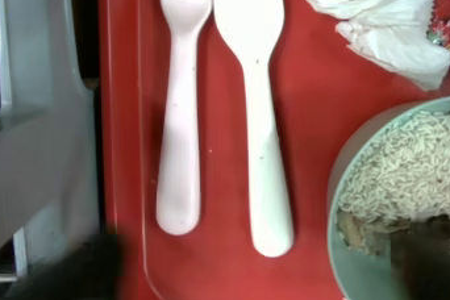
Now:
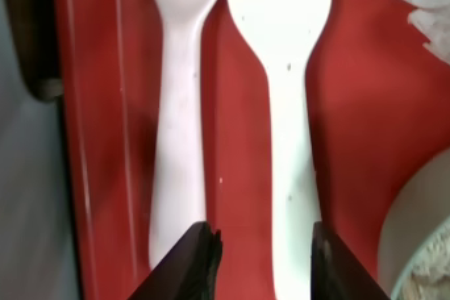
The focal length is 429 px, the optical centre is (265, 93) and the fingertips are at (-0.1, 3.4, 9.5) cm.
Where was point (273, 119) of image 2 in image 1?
[247, 98]
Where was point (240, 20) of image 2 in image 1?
[223, 31]
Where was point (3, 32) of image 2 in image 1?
[72, 37]
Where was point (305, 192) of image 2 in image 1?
[272, 152]
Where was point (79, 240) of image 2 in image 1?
[106, 195]
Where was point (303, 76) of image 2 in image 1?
[267, 69]
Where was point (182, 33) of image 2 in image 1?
[184, 40]
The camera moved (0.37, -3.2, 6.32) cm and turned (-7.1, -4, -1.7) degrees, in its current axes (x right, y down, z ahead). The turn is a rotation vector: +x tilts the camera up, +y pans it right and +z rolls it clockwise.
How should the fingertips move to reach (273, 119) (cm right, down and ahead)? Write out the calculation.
Same point in image 1: (247, 98)
Lens distortion: small
With the camera's turn undone = (247, 98) rotated by (7.1, 4, 1.7) degrees = (278, 45)
Shift in y = 45 - 119 = -74 px
Pixels from centre = 45 - 93 = -48 px
Depth = (focal length * move down - pixels from centre * move ahead) / shift = (429 * (-3.2) - (-48) * 6.32) / (-74) = (-1372.8 - (-303.36)) / (-74) = -1069.44 / (-74) = 14.5 cm
Right of the camera = (x - centre x) * depth / focal length = (273 - 265) * 14.5 / 429 = 0.3 cm
Down from the camera = (y - centre y) * depth / focal length = (119 - 93) * 14.5 / 429 = 0.9 cm
From the fingertips = (right, down, depth) - fingertips = (0.3, 0.9, 14.5) - (-0.1, 3.4, 9.5) = (0.4, -2.5, 5.0) cm
Between the fingers? no
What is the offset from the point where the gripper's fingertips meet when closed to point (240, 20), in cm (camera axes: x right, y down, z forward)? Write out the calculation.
Same point in image 1: (223, 31)
Lens distortion: small
With the camera's turn undone = (223, 31) rotated by (7.1, 4, 1.7) degrees = (255, -25)
Shift in y = -25 - 20 = -45 px
Pixels from centre = -25 - 93 = -118 px
Depth = (focal length * move down - pixels from centre * move ahead) / shift = (429 * (-3.2) - (-118) * 6.32) / (-45) = (-1372.8 - (-745.76)) / (-45) = -627.04 / (-45) = 13.9 cm
Right of the camera = (x - centre x) * depth / focal length = (240 - 265) * 13.9 / 429 = -0.8 cm
Down from the camera = (y - centre y) * depth / focal length = (20 - 93) * 13.9 / 429 = -2.4 cm
From the fingertips = (right, down, depth) - fingertips = (-0.8, -2.4, 13.9) - (-0.1, 3.4, 9.5) = (-0.7, -5.8, 4.4) cm
Between the fingers? no
